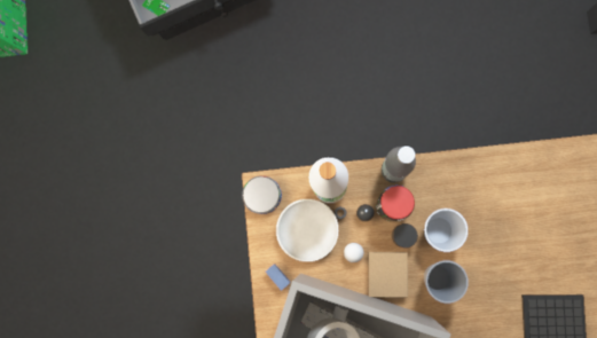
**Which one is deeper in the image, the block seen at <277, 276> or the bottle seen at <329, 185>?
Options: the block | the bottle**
the block

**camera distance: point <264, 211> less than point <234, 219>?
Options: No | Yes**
Yes

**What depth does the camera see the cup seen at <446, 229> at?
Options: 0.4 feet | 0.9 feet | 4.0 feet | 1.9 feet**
4.0 feet

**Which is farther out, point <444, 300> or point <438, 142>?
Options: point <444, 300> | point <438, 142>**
point <438, 142>

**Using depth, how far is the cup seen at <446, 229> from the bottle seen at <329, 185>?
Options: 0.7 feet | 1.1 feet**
1.1 feet

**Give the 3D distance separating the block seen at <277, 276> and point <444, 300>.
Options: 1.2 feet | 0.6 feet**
1.2 feet

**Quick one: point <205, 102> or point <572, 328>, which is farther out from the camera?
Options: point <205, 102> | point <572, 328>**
point <205, 102>

